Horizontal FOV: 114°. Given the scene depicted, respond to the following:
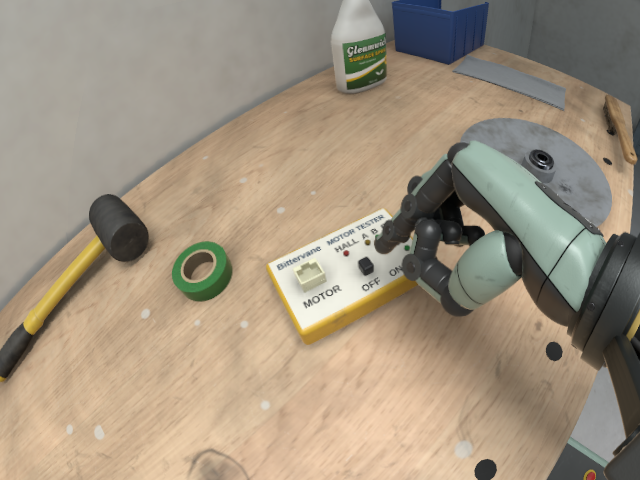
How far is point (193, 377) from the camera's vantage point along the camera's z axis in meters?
0.254

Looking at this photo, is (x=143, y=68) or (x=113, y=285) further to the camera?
(x=143, y=68)

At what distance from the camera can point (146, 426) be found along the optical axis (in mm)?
226

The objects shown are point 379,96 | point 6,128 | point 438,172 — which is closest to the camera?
point 438,172

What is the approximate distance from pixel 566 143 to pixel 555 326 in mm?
298

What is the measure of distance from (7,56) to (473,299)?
0.535 metres

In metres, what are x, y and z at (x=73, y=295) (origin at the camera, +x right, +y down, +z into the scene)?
(-0.322, 0.072, 0.329)

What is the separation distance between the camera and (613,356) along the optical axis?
3.05 inches

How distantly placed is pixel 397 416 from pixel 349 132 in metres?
0.374

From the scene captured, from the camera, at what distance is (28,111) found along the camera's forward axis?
27.5 cm

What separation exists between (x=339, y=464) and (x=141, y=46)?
1.776 feet

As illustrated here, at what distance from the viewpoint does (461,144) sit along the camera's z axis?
0.154m

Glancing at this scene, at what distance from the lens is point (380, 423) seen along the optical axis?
215mm

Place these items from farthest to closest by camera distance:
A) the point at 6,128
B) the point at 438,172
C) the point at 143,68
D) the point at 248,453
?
1. the point at 143,68
2. the point at 6,128
3. the point at 248,453
4. the point at 438,172

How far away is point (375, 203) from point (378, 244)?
14.4 cm

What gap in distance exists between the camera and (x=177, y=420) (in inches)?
9.04

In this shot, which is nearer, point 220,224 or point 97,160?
point 220,224

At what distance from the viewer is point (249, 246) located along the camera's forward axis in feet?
1.115

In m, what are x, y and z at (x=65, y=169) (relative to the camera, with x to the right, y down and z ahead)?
(-0.371, -0.103, 0.358)

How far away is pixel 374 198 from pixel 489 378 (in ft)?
0.740

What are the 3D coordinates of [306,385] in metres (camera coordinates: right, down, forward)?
(-0.011, 0.117, 0.242)

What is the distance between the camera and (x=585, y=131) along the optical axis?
405 millimetres

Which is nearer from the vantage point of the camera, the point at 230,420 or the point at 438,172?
the point at 438,172
